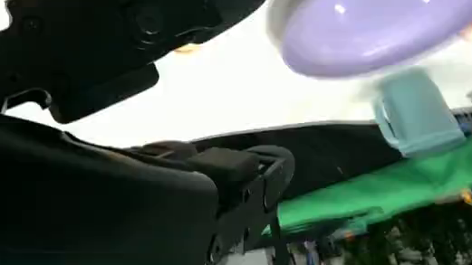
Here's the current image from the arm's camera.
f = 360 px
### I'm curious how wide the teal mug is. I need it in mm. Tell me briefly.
89 millimeters, roughly.

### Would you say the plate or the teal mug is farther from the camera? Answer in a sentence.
I think the teal mug.

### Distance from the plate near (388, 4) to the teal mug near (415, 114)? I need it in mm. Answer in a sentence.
That's roughly 196 millimeters.

